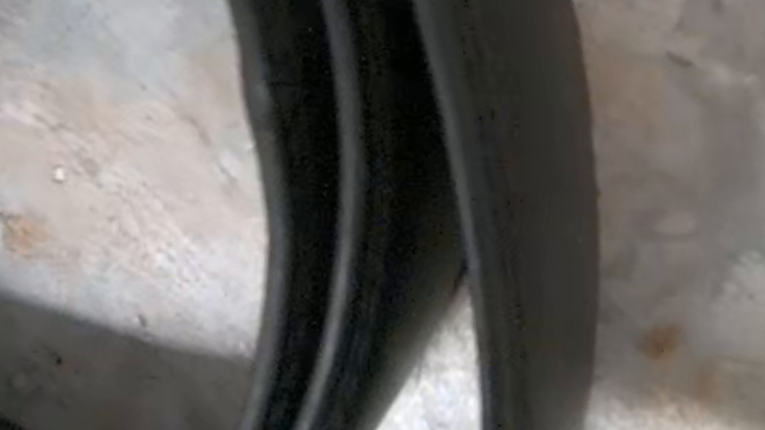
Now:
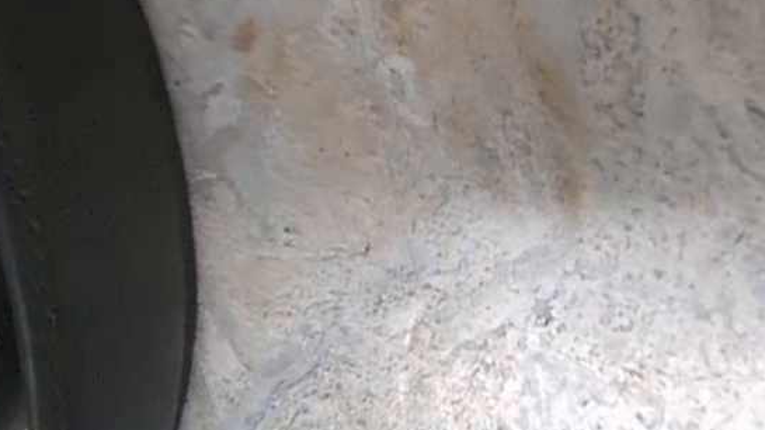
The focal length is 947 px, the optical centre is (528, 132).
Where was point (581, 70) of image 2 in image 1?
out of view
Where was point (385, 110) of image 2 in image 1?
out of view
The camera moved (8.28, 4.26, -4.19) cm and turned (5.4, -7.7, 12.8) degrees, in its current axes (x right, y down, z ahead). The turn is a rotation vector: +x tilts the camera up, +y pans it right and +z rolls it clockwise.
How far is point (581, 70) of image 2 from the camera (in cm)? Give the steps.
In image 1: out of view, so can't triangulate
Depth by eye ~ 13.2 cm
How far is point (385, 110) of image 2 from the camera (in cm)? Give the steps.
In image 1: out of view, so can't triangulate
Depth by eye ~ 14.5 cm
